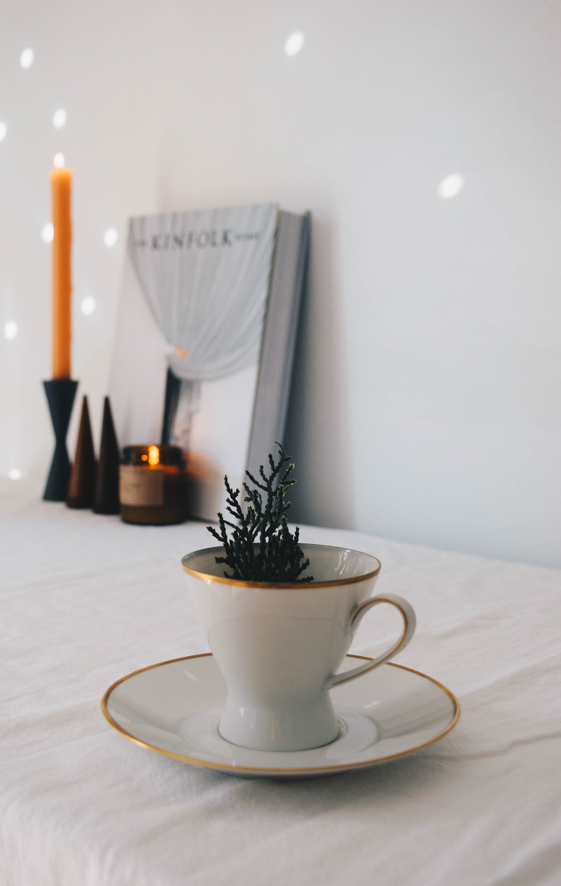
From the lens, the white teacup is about 46.9 centimetres away.
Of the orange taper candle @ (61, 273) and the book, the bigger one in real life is the book.
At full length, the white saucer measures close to 15.2 centimetres.
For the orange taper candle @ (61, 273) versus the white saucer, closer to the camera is the white saucer.
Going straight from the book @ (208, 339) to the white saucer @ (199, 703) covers 54.9 centimetres.
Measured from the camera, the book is 101.0 centimetres away.
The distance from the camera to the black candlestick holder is 108.6 centimetres.
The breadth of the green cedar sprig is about 4.0 centimetres.
